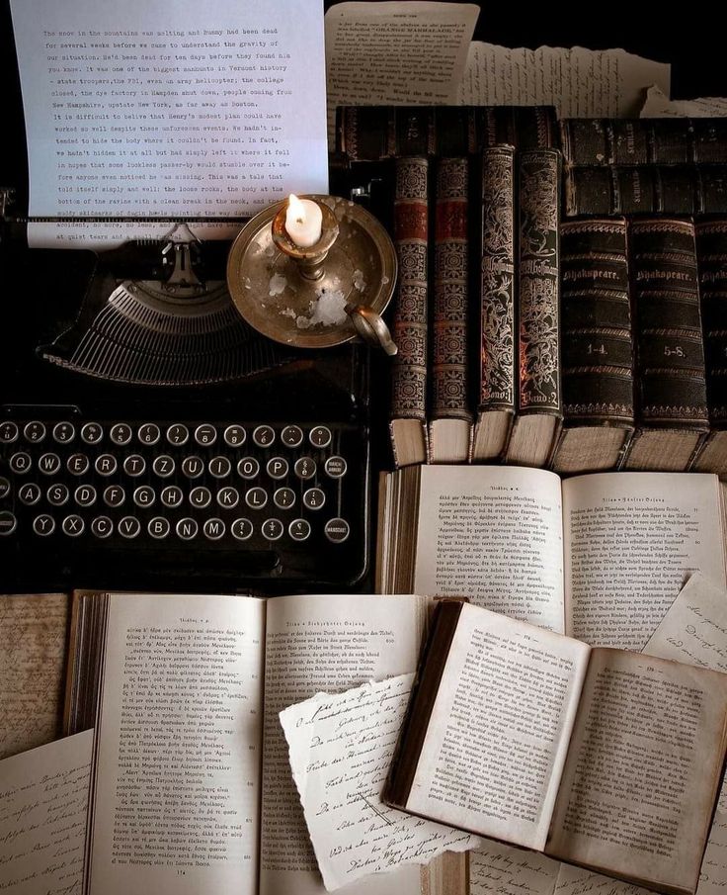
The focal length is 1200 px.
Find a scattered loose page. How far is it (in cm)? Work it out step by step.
Pixel: (358, 781)
Edges: (332, 696), (383, 868)
Span in the image = √((383 − 332)² + (868 − 696)²) = 179 px
Real span ≈ 11.0 cm
Depth = focal length × real span ÷ span in the image = 1200 × 11.0 ÷ 179 = 73.7 cm
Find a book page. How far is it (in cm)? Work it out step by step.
Pixel: (499, 729)
Edges: (477, 832), (521, 622)
Span in the image = √((521 − 477)² + (832 − 622)²) = 215 px
Real span ≈ 13.1 cm
Depth = focal length × real span ÷ span in the image = 1200 × 13.1 ÷ 215 = 73.1 cm
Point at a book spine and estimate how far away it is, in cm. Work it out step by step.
Pixel: (409, 290)
Edges: (394, 450), (412, 159)
Span in the image = √((412 − 394)² + (450 − 159)²) = 292 px
Real span ≈ 18.7 cm
Depth = focal length × real span ÷ span in the image = 1200 × 18.7 ÷ 292 = 76.8 cm
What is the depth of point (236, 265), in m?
0.759
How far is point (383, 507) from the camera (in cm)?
82.0
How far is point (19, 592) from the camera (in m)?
0.794
